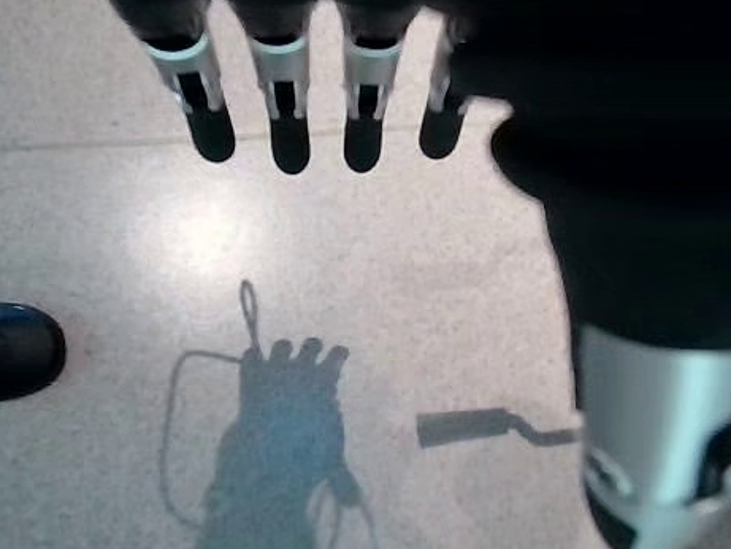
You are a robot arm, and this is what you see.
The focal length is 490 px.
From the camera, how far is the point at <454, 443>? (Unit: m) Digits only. 0.396
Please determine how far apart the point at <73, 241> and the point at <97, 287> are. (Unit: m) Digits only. 0.040
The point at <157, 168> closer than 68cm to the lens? Yes
